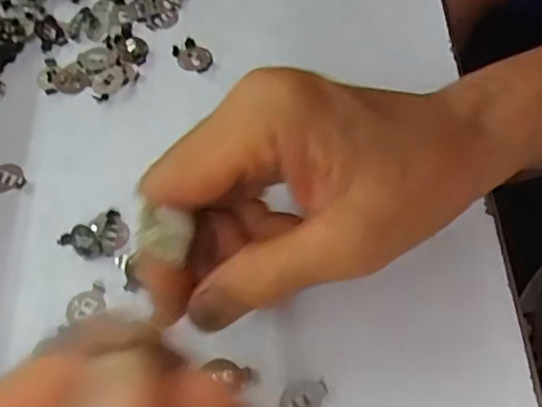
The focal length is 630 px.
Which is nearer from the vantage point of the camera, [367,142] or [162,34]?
[367,142]

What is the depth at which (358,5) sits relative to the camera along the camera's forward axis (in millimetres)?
351

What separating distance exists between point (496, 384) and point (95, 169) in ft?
0.652

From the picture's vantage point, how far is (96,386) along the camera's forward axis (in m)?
0.126

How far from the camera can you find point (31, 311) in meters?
0.273

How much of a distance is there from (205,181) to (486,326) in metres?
0.136

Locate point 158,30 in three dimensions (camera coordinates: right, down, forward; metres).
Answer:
(-0.061, -0.095, 0.345)

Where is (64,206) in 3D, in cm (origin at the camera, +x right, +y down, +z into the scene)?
(-9.5, 0.2, 29.1)

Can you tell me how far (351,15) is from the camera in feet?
1.143

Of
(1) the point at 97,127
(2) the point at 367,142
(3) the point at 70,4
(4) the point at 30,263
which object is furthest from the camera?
(3) the point at 70,4

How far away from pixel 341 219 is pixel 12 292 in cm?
16.2

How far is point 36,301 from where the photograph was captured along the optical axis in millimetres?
275

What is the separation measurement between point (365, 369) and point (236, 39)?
0.188 metres

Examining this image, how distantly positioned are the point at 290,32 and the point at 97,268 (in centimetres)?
16.4

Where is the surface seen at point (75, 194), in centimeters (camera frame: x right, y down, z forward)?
(-9.1, -0.4, 29.4)

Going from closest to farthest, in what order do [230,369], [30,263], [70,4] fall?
[230,369] → [30,263] → [70,4]

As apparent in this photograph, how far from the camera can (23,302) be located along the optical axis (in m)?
0.276

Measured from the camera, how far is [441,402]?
0.244 metres

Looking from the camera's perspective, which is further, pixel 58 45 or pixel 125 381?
pixel 58 45

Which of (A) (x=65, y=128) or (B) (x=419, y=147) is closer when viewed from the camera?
(B) (x=419, y=147)

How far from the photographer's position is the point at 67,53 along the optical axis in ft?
1.112

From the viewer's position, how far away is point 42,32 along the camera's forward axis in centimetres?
33.8

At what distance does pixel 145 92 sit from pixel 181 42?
3.7 centimetres
